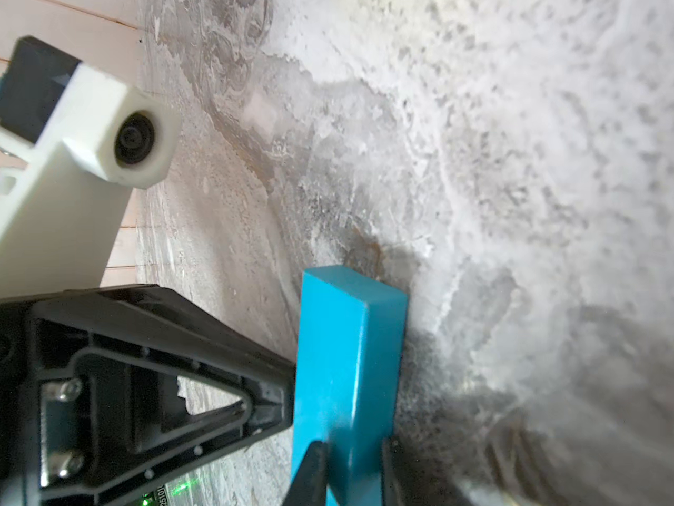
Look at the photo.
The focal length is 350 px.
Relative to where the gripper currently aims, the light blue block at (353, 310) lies 0.1 in left and 1.6 in up.
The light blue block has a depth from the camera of 3.2 in.
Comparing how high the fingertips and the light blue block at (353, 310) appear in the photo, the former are lower.
